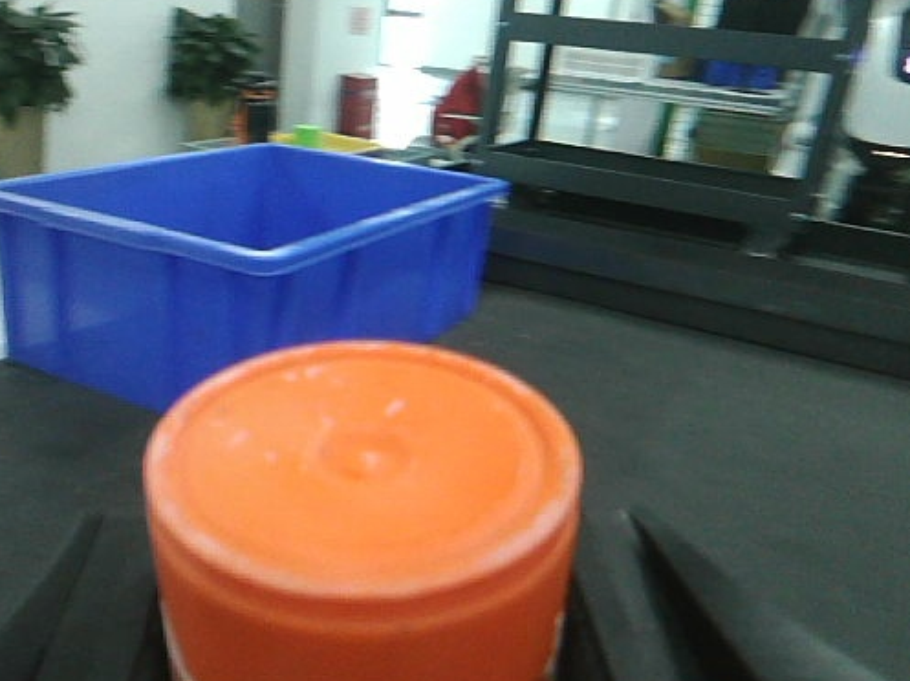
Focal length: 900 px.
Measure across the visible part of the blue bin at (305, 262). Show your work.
Actual size ≈ 51.0 cm
Edges: (3, 307), (488, 235)
Apparent size = √((488 − 3)² + (307 − 235)²) = 490 px
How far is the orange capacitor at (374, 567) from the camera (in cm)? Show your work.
Actual size ≈ 4.0 cm
Edges: (156, 567), (572, 567)
Apparent size = 572 − 156 = 416 px
Depth = focal length × actual size ÷ apparent size = 900 × 4.0 ÷ 416 = 8.7 cm
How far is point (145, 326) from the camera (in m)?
0.769
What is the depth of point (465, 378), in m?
0.106
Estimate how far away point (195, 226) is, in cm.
105.4
